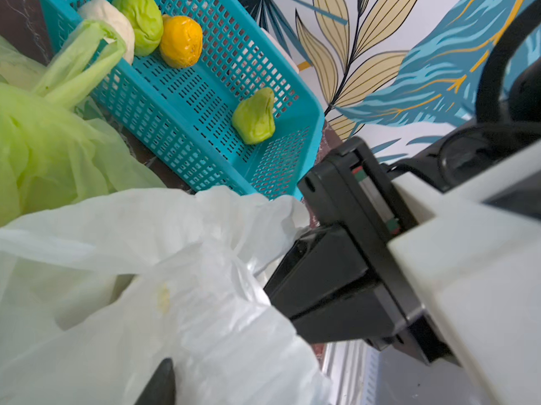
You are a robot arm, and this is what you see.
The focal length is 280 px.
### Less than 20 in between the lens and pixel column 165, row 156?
Yes.

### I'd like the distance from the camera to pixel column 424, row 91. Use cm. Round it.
Close to 68 cm.

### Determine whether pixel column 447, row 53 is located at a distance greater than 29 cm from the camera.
Yes.

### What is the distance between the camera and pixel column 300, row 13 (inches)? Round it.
The camera is 26 in from pixel column 300, row 13.

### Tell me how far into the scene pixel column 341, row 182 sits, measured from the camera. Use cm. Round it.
The depth is 13 cm.

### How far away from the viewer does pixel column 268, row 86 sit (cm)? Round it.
Roughly 47 cm from the viewpoint.

